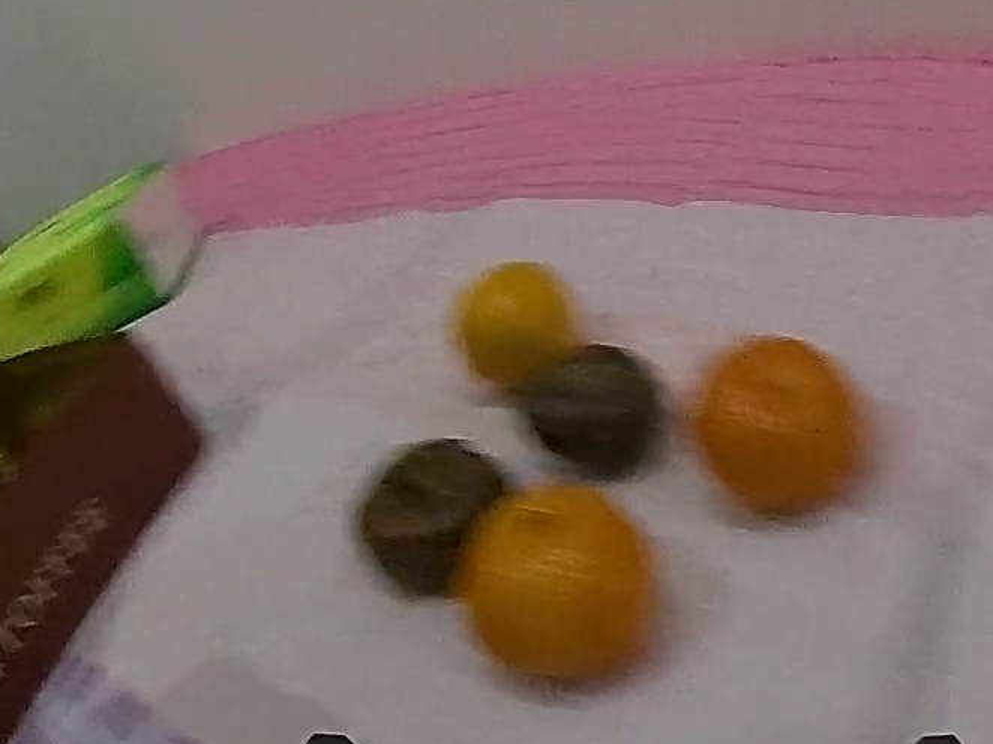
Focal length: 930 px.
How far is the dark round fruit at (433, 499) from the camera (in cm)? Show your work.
Actual size ≈ 3.7 cm
Edges: (387, 577), (467, 445)
Apparent size = √((467 − 387)² + (577 − 445)²) = 154 px
Depth = focal length × actual size ÷ apparent size = 930 × 3.7 ÷ 154 = 22.3 cm
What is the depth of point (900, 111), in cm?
34.3
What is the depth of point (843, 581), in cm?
18.9
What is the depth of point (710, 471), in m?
0.20
